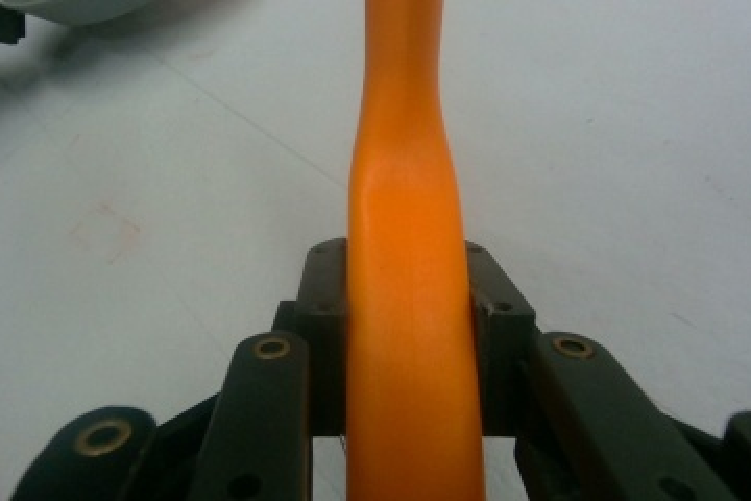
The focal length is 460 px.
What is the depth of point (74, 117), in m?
0.314
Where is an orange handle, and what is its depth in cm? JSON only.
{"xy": [414, 406], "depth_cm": 7.4}
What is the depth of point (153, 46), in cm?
33.3
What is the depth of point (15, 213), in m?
0.279
